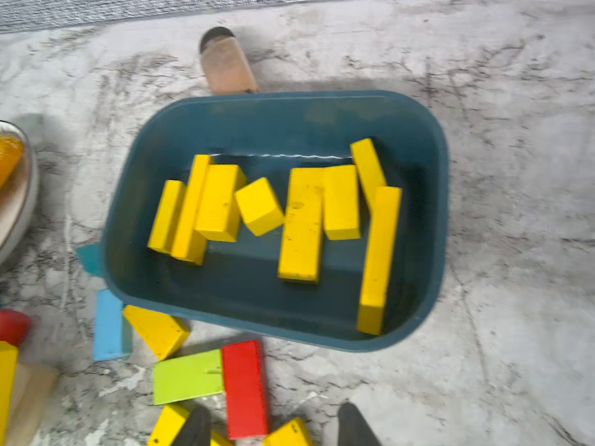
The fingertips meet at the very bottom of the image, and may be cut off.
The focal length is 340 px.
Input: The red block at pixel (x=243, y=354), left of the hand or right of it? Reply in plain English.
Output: For alignment with the red block at pixel (x=243, y=354), the direction of travel is left.
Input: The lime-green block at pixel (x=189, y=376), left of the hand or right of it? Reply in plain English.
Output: For alignment with the lime-green block at pixel (x=189, y=376), the direction of travel is left.
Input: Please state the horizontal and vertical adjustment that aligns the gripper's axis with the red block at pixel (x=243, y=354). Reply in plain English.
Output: The alignment correction needed for the red block at pixel (x=243, y=354) in gripper coordinates is 2.4 cm to the left and 10.4 cm down.
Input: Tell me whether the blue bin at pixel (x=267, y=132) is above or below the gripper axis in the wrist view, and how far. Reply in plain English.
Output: Looking through the wrist camera, the vertical separation between the gripper's forward line and the blue bin at pixel (x=267, y=132) is 2.9 cm up.
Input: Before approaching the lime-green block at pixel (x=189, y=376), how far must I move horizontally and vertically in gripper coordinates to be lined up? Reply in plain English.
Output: The sideways and vertical offset from the gripper's axis to the lime-green block at pixel (x=189, y=376) is 6.7 cm to the left and 12.3 cm down.
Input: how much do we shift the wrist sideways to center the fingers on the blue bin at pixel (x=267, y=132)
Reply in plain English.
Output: The off-center distance of the blue bin at pixel (x=267, y=132) from the gripper centerline is 0.7 cm to the left.
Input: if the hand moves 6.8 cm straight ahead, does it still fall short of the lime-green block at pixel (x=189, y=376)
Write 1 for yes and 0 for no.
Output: 1
